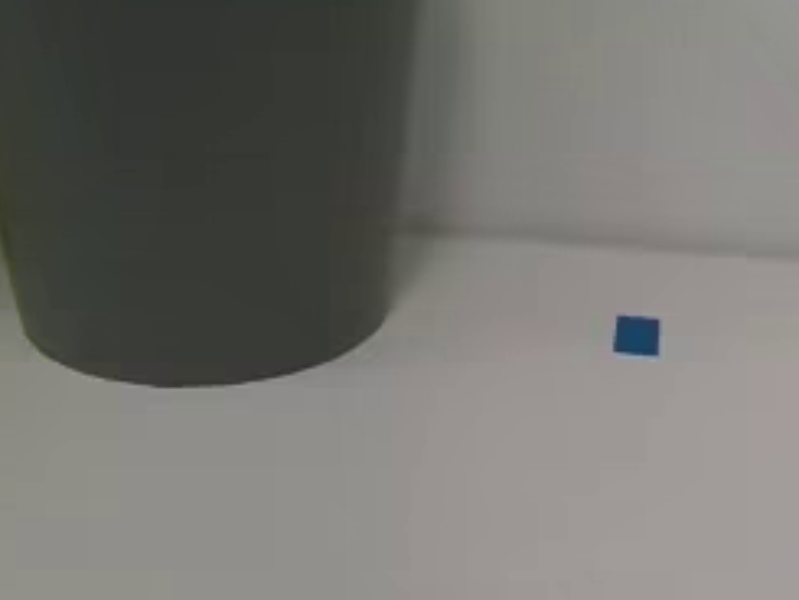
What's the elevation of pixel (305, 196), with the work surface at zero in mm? 74 millimetres.
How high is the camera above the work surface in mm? 230 millimetres.
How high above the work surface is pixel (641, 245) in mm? 0 millimetres.
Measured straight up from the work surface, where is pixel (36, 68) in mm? 123 millimetres.
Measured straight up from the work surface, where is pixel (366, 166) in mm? 79 millimetres.
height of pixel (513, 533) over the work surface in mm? 0 millimetres.
